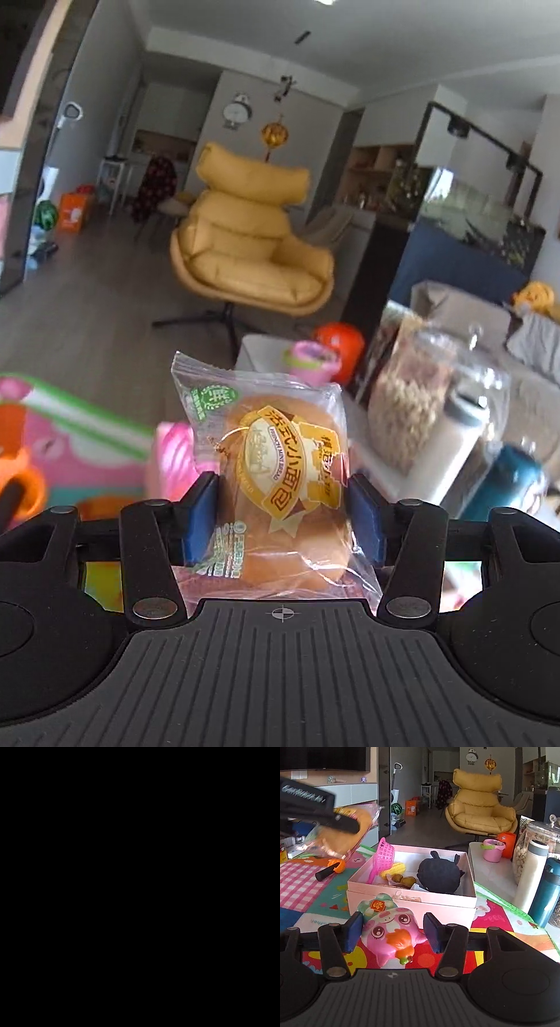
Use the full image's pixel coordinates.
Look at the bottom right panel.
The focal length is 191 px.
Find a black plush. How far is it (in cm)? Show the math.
Position in the image: (436, 874)
Endpoints: (417, 869), (461, 876)
Size in pixels = √((461 - 417)² + (876 - 869)²) = 45 px
Actual size ≈ 8.8 cm
Distance = focal length · actual size / size in pixels = 191 · 8.8 / 45 = 37.4 cm
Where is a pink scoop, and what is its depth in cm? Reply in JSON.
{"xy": [382, 856], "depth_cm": 38.3}
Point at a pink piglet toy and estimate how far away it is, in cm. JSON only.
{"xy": [393, 934], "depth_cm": 11.4}
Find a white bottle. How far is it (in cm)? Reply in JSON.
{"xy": [532, 874], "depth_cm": 42.2}
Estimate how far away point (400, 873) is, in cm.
43.5
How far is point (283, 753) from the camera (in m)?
0.951
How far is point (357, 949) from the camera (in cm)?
25.1
